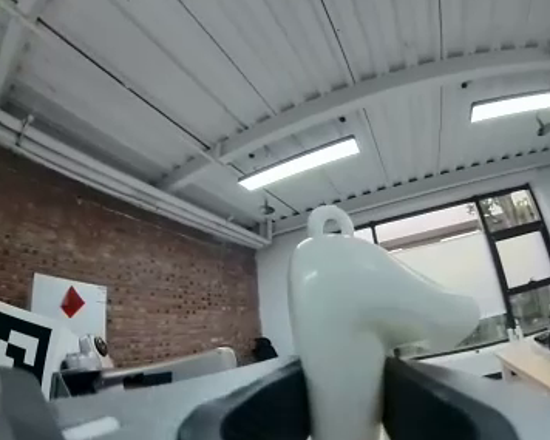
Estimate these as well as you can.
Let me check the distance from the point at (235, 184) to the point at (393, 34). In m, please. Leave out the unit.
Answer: 2.32
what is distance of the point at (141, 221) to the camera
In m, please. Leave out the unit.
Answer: 2.66
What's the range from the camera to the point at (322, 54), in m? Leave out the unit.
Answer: 1.51
